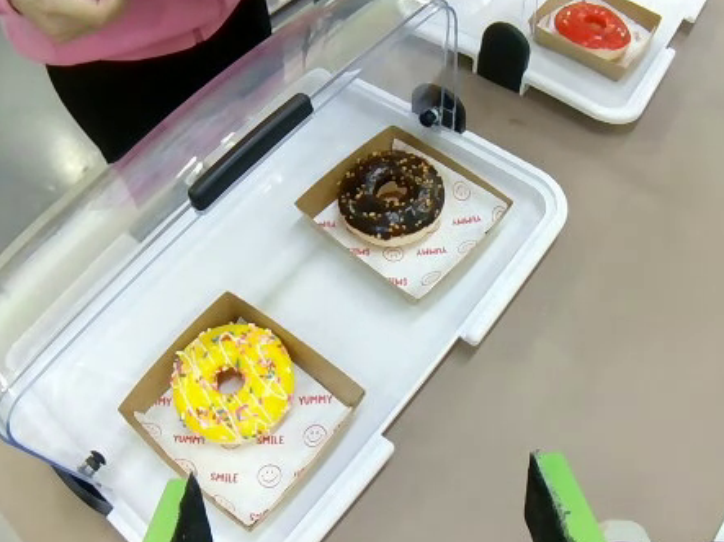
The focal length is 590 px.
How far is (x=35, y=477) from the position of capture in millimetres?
423

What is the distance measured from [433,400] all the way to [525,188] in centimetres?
21.2

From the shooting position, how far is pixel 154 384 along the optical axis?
1.428ft

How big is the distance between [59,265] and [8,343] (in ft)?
0.179

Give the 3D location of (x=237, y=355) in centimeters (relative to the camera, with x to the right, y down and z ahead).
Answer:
(-9.2, 6.2, 43.0)

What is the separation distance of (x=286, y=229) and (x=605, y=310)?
0.946 feet

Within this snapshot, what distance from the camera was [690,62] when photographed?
2.100 feet

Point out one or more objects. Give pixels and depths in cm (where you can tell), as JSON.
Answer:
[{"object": "yellow-iced ring donut", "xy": [232, 382]}, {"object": "brown cardboard tray", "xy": [311, 355], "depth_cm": 44.1}, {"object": "chocolate-iced sprinkled donut", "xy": [391, 195], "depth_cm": 50.5}]

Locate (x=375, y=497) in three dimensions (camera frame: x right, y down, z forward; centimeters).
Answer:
(1.0, 16.5, 41.0)

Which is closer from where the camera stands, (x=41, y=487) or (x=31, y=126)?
(x=41, y=487)

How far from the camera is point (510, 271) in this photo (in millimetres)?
470

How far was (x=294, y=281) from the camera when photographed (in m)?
0.498

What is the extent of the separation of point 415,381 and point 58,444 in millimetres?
287

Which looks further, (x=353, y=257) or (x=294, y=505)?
(x=353, y=257)

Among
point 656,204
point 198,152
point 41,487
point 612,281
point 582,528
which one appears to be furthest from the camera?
point 656,204

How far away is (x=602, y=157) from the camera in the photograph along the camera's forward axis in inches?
22.15

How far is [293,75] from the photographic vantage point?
1.176ft

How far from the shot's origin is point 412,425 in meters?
0.436
